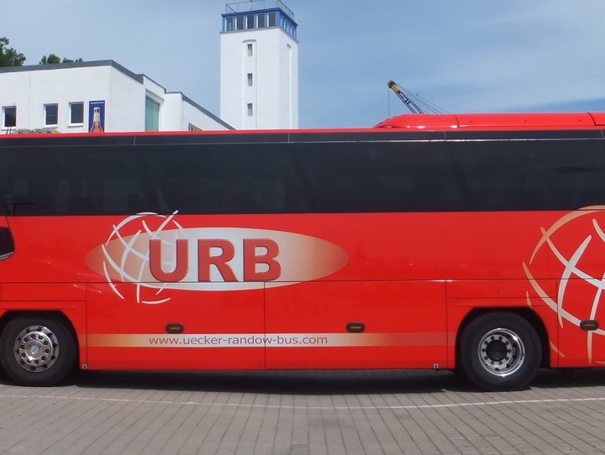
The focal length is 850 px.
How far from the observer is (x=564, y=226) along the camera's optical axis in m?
11.6

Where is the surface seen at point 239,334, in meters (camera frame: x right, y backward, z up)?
(-0.84, -11.52, -1.44)

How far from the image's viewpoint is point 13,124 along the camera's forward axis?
145 ft

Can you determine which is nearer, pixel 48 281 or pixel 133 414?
pixel 133 414

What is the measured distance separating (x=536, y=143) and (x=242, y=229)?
4212 mm

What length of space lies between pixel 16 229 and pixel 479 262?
632 cm

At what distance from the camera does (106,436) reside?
8.47 meters

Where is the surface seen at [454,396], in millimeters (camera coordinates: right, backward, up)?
(1983, -11305, -2207)

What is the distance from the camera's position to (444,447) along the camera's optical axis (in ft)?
26.6

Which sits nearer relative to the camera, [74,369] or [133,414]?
[133,414]

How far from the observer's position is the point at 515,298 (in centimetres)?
1153

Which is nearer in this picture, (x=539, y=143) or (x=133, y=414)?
(x=133, y=414)

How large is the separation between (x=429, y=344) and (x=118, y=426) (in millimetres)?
4432

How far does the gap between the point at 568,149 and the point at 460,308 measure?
2.66 m

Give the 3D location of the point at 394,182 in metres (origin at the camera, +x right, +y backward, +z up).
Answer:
(1.25, -11.52, 0.61)

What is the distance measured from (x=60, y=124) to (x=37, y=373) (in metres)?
32.6

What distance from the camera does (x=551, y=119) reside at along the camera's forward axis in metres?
11.9

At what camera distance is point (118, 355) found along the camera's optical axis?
11649 mm

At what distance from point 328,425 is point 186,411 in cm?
178

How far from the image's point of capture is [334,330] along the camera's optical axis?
11491 mm

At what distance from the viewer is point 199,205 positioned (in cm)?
1152
